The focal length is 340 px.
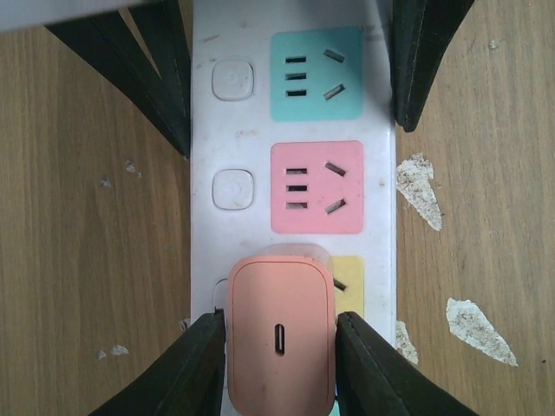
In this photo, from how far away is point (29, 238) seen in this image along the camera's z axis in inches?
6.93

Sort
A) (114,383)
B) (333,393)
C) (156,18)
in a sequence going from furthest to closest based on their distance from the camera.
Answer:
1. (114,383)
2. (156,18)
3. (333,393)

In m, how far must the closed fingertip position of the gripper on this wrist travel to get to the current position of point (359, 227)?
0.049

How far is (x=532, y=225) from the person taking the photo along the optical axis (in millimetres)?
141

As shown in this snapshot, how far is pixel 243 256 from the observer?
128mm

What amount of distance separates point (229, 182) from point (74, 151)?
3.90 inches

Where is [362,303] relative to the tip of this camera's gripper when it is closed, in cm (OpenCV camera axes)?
(3.0, -0.1, 2.6)

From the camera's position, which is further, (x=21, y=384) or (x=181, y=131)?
(x=21, y=384)

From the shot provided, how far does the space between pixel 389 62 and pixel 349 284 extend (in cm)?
8.1

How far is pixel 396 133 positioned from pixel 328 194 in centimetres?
5.1

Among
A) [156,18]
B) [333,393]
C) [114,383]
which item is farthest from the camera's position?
[114,383]

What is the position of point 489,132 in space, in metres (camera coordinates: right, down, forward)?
(0.091, -0.034, 0.144)

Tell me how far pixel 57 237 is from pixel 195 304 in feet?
0.309

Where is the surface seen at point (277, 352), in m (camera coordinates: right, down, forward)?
(0.000, 0.036, 0.086)

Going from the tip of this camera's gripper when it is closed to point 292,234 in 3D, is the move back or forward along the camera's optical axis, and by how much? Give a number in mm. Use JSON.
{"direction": "forward", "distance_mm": 30}

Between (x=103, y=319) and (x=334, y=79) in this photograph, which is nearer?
(x=334, y=79)

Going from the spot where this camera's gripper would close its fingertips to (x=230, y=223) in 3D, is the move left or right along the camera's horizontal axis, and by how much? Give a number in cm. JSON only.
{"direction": "left", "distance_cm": 1.8}

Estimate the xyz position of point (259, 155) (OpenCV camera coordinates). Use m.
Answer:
(-0.006, -0.021, 0.127)

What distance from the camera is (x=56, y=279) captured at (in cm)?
17.4

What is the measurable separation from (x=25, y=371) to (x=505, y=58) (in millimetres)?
274

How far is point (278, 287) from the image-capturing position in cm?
8.5

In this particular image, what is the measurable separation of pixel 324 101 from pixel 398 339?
10.5 cm

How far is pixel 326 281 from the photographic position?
0.276 ft

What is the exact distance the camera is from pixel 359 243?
0.122 metres

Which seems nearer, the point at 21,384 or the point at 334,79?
the point at 334,79

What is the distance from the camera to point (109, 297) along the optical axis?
0.555 ft

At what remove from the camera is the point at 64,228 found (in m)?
0.173
